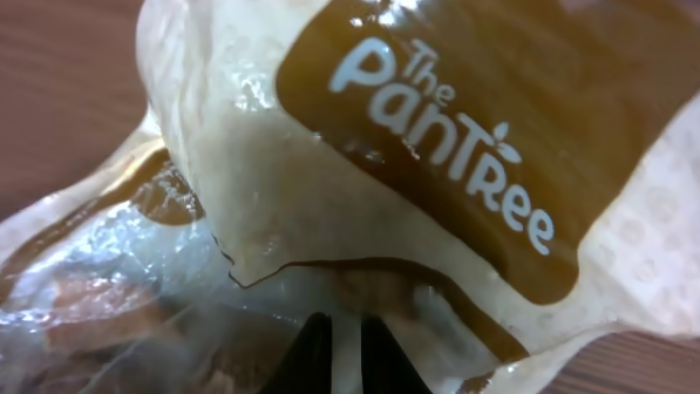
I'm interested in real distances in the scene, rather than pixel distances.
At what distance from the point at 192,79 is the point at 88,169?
0.136ft

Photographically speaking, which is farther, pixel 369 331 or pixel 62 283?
pixel 62 283

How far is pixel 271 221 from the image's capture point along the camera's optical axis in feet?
0.341

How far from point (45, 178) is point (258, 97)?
6.9cm

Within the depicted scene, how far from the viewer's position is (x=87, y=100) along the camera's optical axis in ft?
0.361

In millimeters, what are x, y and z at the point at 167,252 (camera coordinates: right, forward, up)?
(-52, 108, -16)

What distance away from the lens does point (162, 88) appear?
105mm

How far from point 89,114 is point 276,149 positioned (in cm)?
5.7

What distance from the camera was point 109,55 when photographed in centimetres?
10.9

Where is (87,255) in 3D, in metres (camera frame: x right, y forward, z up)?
(-0.075, 0.108, -0.017)

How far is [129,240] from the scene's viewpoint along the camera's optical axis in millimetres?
108

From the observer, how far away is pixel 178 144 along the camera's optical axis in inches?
4.11

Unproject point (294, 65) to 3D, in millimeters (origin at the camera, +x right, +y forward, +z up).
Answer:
(-15, 103, 36)

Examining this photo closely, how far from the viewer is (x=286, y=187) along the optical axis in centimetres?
10.4

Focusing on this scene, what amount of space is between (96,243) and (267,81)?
0.067m

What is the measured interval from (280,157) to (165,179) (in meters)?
0.034

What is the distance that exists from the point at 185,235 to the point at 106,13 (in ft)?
0.223

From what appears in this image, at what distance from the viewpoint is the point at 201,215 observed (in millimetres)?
107

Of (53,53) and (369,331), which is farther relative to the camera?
(53,53)

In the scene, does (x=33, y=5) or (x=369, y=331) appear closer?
(x=369, y=331)

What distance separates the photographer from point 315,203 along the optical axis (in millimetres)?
104
